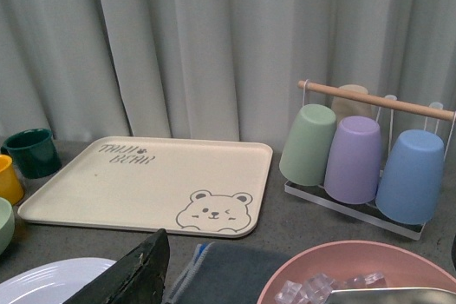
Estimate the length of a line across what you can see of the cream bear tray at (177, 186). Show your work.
Actual size: about 38.9 cm
Edge pixels: (54, 176), (263, 191)
Size in the image = sqrt((263 - 54)^2 + (191 - 176)^2) = 210 px
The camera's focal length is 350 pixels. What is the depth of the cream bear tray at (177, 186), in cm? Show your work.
Distance = focal length * actual size / size in the image = 350 * 38.9 / 210 = 64.8 cm
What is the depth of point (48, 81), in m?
0.715
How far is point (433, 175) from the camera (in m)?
0.414
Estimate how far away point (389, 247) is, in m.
0.347
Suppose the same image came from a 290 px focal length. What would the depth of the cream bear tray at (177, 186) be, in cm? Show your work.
Distance = focal length * actual size / size in the image = 290 * 38.9 / 210 = 53.7 cm
